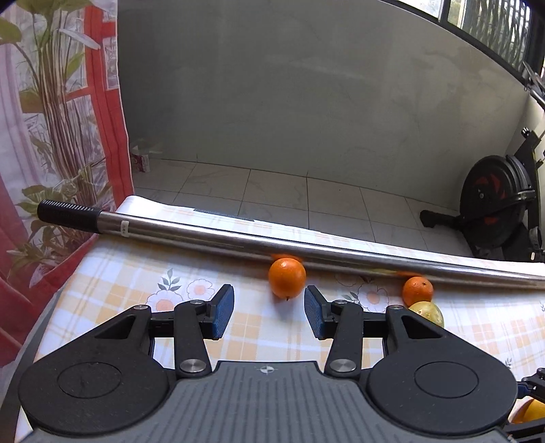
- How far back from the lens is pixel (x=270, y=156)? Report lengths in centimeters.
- 127.0 centimeters.
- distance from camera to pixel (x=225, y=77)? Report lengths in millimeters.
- 1000 millimeters.
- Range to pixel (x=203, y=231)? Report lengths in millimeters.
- 262 millimeters.
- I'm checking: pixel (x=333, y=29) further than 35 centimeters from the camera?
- Yes.
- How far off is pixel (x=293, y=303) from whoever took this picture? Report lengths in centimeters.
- 24.0 centimeters.
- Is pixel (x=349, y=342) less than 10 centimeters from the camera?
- Yes.
